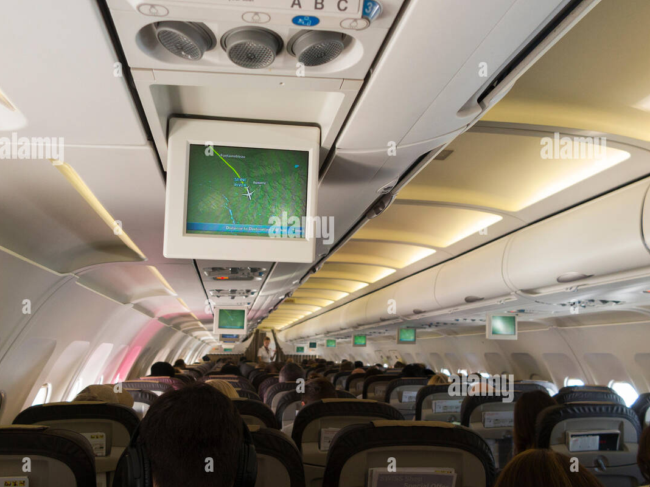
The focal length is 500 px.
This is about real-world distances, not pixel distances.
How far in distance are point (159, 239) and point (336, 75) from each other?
158 inches

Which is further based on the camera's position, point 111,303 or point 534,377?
point 534,377

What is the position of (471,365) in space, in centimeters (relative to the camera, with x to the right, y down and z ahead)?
(478, 398, 1644)

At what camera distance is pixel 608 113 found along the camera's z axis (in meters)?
4.16

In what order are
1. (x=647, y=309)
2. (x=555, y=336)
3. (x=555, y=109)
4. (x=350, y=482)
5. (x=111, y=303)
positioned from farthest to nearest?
(x=555, y=336)
(x=111, y=303)
(x=647, y=309)
(x=555, y=109)
(x=350, y=482)

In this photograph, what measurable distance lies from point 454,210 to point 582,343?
19.6 ft

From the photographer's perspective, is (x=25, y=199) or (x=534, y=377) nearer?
(x=25, y=199)

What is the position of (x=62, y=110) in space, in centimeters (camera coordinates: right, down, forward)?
(-141, -71, 264)

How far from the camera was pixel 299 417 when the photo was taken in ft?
14.4

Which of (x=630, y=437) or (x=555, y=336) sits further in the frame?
(x=555, y=336)

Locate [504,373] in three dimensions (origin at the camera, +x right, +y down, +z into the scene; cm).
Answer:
(526, 382, 1488)

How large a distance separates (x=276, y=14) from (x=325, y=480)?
91.0 inches

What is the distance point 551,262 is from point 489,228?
1430mm

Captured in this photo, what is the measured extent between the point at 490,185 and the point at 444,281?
2.73 meters

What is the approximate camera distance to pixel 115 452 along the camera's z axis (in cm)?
379

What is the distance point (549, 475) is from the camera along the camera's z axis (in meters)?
1.83

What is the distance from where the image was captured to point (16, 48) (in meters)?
2.06

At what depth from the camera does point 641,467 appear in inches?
132

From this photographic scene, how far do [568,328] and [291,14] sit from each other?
1093cm

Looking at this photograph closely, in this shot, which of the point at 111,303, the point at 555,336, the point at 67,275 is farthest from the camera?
the point at 555,336

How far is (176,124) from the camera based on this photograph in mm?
3016

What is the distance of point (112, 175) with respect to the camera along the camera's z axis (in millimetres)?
3695

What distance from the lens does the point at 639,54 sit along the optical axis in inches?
139
